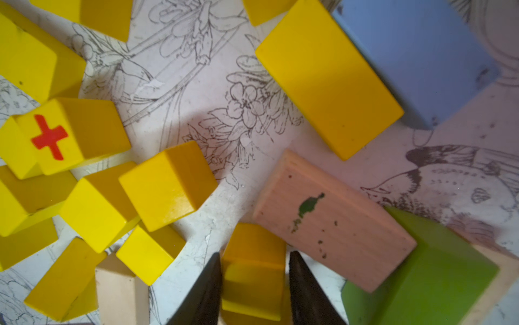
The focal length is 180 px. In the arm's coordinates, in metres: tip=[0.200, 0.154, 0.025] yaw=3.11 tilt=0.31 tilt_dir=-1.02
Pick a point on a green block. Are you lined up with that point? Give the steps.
Green block: at (431, 291)
Going straight down, the gripper lands at: (255, 263)
Offset right in the image ~ 0.072 m
Offset up in the image ~ 0.007 m (measured in the arm's xy plane; from this camera angle, the point appears below the landing spot)
Image right, in the arm's axes = (cos(yaw), sin(yaw)) = (cos(3.11), sin(3.11)) = (-1.000, 0.032)
Image up, in the arm's axes = (-sin(yaw), cos(yaw)) = (-0.032, -1.000)
Move = offset right * image right + offset up * image up = 0.072 * (-1.000, 0.032) + 0.007 * (-0.032, -1.000) = (-0.072, -0.005) m
Goal = tip + move = (0.200, 0.154) + (-0.072, -0.005) = (0.128, 0.149) m
Distance to move = sqrt((-0.072)**2 + (-0.005)**2) = 0.072 m
Lined up (within 0.02 m)? 0.072 >= 0.02, so no
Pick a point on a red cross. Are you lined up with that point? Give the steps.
Red cross: at (47, 139)
Going straight down, the gripper lands at: (255, 263)
Offset right in the image ~ -0.100 m
Offset up in the image ~ 0.059 m
Image right, in the arm's axes = (cos(yaw), sin(yaw)) = (cos(3.11), sin(3.11)) = (-1.000, 0.032)
Image up, in the arm's axes = (-sin(yaw), cos(yaw)) = (-0.032, -1.000)
Move = offset right * image right + offset up * image up = -0.100 * (-1.000, 0.032) + 0.059 * (-0.032, -1.000) = (0.098, -0.062) m
Goal = tip + move = (0.200, 0.154) + (0.098, -0.062) = (0.298, 0.092) m
Distance to move = sqrt(0.098**2 + (-0.062)**2) = 0.116 m
Lined up (within 0.02 m)? 0.116 >= 0.02, so no
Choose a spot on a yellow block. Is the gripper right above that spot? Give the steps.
Yellow block: at (307, 53)
Going straight down, the gripper lands at: (255, 263)
Offset right in the image ~ 0.020 m
Offset up in the image ~ 0.094 m
Image right, in the arm's axes = (cos(yaw), sin(yaw)) = (cos(3.11), sin(3.11)) = (-1.000, 0.032)
Image up, in the arm's axes = (-sin(yaw), cos(yaw)) = (-0.032, -1.000)
Move = offset right * image right + offset up * image up = 0.020 * (-1.000, 0.032) + 0.094 * (-0.032, -1.000) = (-0.023, -0.093) m
Goal = tip + move = (0.200, 0.154) + (-0.023, -0.093) = (0.177, 0.061) m
Distance to move = sqrt((-0.023)**2 + (-0.093)**2) = 0.096 m
Lined up (within 0.02 m)? 0.096 >= 0.02, so no
